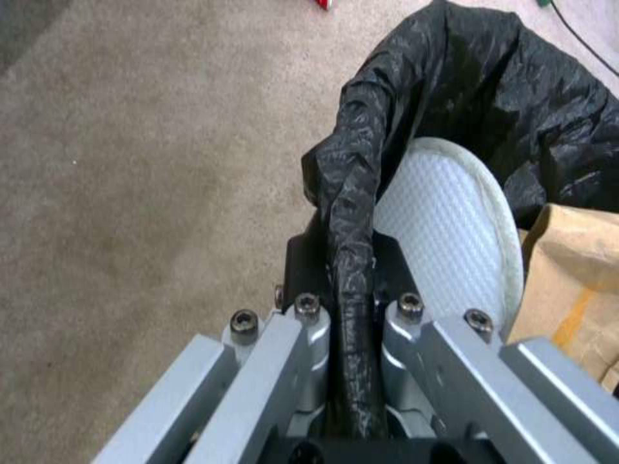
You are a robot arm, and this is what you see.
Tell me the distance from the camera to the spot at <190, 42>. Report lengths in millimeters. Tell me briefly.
587 mm or so.

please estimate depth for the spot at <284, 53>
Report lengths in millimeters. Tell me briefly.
Approximately 652 mm.

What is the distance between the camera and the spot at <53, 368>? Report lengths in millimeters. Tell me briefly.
Somewhere near 380 mm.

